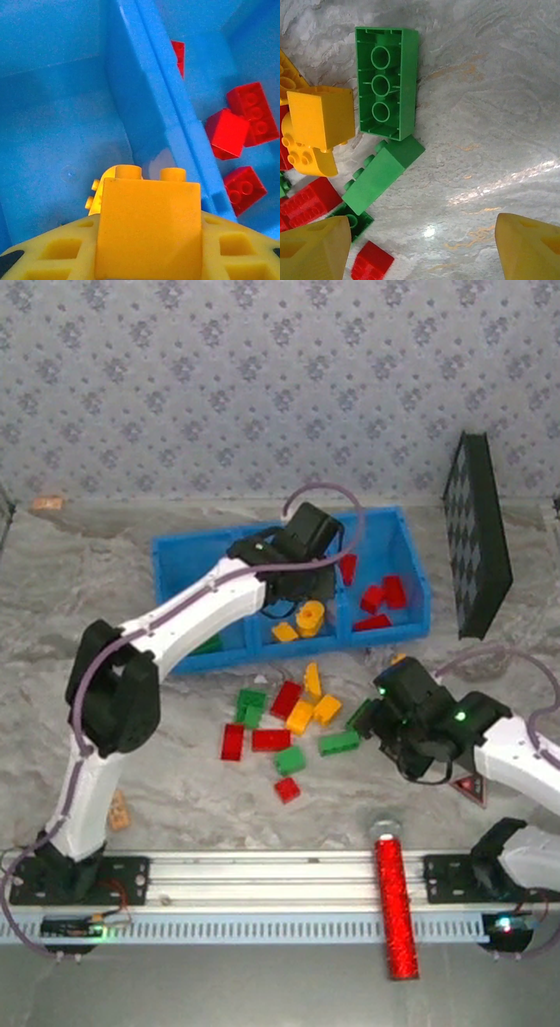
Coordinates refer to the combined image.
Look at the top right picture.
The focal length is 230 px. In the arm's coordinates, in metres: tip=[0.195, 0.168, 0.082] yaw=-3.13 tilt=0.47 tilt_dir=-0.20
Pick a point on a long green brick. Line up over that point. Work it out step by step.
Long green brick: pixel (386, 82)
Spot straight below the gripper: (469, 161)
Offset right in the image ≈ -0.051 m
Offset up in the image ≈ 0.052 m
Image right, in the arm's axes = (cos(yaw), sin(yaw)) = (cos(-3.13), sin(-3.13)) = (-1.000, -0.012)
Image up, in the arm's axes = (-sin(yaw), cos(yaw)) = (0.012, -1.000)
Move = offset right · image right + offset up · image up = -0.051 · (-1.000, -0.012) + 0.052 · (0.012, -1.000) = (0.052, -0.051) m
New position = tip + move = (0.195, 0.168) + (0.052, -0.051) = (0.247, 0.117) m
Length of the move = √(0.052² + (-0.051)²) = 0.073 m
Lined up before moving (within 0.02 m)? 0.073 ≥ 0.02, so no
